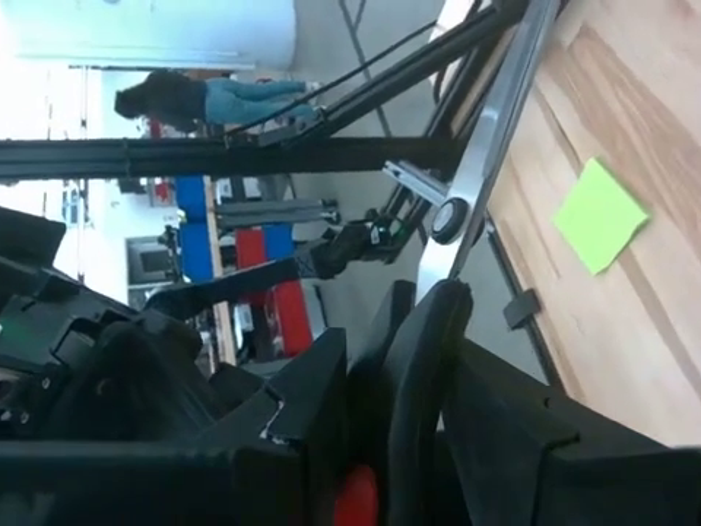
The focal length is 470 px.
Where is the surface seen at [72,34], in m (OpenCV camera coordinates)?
(-2.158, -1.773, 3.630)

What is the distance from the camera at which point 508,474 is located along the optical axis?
6.9cm

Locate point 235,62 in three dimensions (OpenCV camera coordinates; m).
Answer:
(-1.002, -1.754, 4.125)

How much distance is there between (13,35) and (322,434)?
4610mm

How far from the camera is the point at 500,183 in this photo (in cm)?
54.4

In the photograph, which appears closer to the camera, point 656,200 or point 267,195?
point 656,200

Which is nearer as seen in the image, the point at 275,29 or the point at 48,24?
the point at 48,24

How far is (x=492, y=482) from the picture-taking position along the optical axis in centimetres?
7.5

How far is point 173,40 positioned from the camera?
3893 millimetres

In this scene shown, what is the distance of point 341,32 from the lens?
3.145 m

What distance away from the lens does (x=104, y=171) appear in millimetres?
472

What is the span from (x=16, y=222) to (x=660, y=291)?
433 millimetres

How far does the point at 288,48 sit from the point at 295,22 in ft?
0.740

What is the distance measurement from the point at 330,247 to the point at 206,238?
274.6cm

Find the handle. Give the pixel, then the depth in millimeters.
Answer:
[470,178], 114 millimeters

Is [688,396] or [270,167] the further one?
[270,167]

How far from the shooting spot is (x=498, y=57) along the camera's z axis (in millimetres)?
501

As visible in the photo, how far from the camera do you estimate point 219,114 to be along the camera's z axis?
275.7cm
